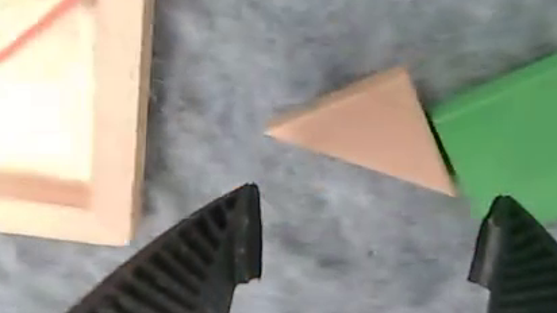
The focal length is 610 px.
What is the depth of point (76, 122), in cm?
14.3
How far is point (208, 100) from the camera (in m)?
0.143
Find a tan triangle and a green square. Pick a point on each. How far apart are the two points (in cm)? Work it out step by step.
Tan triangle: at (373, 131), depth ≈ 13.7 cm
Green square: at (534, 136), depth ≈ 13.7 cm
Difference across the image ≈ 3.6 cm
Depth difference = 13.7 - 13.7 = 0.0 cm
Total distance = √(difference across the image² + depth difference²) = √(3.6² + 0.0²) = 3.6 cm
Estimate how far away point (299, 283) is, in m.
0.164
